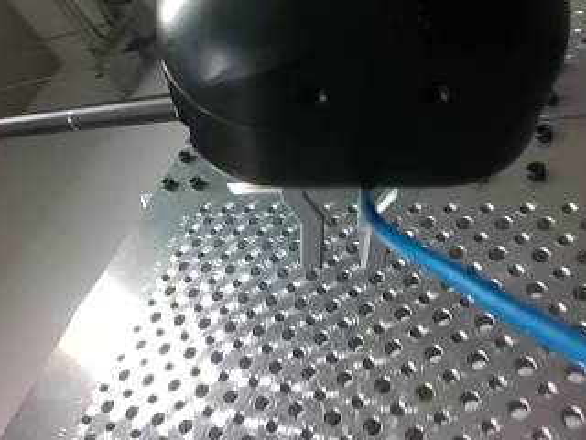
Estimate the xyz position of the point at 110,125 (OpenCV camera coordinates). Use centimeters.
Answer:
(-21.5, -11.1, 66.4)

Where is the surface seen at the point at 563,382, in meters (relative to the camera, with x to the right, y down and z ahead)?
(0.112, 0.067, 0.229)

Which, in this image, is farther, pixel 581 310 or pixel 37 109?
pixel 37 109

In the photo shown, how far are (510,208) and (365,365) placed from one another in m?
0.114

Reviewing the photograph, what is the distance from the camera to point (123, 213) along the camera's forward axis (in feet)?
5.611

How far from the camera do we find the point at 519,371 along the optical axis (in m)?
0.243

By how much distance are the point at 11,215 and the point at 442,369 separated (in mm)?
2045

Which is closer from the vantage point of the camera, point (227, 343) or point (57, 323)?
point (227, 343)

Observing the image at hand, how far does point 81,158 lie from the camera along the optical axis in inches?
81.10

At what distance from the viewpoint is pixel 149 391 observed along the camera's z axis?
0.317 metres

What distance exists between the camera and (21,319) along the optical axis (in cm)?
157.4

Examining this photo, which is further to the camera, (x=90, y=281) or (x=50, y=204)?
(x=50, y=204)

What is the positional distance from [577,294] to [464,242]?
6.1cm

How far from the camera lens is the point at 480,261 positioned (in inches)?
11.14

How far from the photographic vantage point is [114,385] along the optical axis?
331mm

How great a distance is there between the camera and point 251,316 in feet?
1.058

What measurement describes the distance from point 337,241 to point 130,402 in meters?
0.152

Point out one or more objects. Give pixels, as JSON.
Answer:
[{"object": "blue cable", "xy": [499, 307]}]
